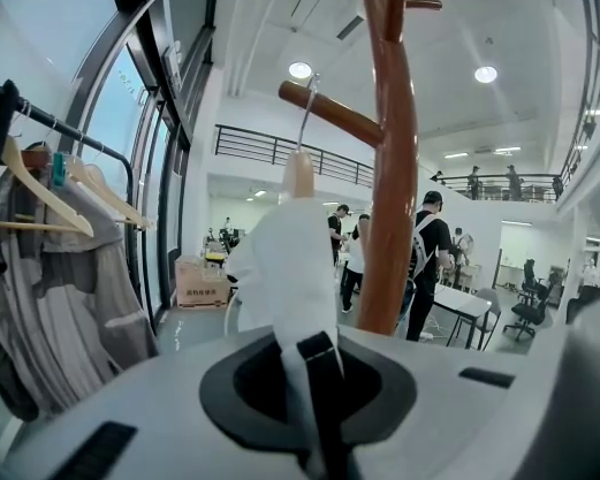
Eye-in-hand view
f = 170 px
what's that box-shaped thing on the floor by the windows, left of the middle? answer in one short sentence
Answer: it's a brown cardboard box.
Give the depth of the rack at pixel (x=392, y=176) relative to the camera. Measure in m. Digits only.
Answer: 0.10
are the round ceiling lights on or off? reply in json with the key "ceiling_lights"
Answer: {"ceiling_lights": "on"}
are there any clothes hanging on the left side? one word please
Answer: yes
